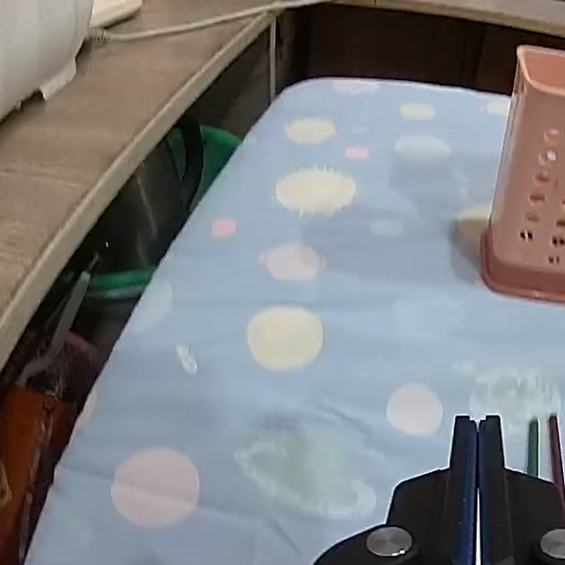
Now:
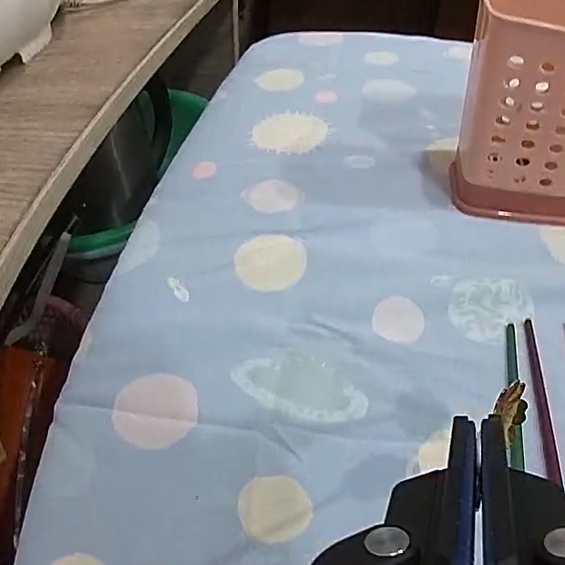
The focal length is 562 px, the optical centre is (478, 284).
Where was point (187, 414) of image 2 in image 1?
[187, 494]
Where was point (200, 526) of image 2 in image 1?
out of view
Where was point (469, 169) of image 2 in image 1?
[501, 245]
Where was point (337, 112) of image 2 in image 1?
[367, 170]
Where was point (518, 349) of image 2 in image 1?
[541, 448]
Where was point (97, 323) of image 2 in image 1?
[102, 386]
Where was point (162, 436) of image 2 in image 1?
[161, 515]
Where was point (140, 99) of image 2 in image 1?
[169, 139]
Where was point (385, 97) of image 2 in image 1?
[418, 155]
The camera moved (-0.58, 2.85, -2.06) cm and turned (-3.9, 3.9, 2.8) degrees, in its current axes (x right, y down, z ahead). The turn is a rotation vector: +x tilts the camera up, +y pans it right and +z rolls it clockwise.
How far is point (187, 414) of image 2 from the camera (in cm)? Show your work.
Match in image 1: (187, 494)
Lens distortion: too large to triangulate
Depth ≈ 25.2 cm
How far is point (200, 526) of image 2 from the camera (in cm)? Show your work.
Match in image 1: out of view, so can't triangulate
Depth ≈ 21.7 cm
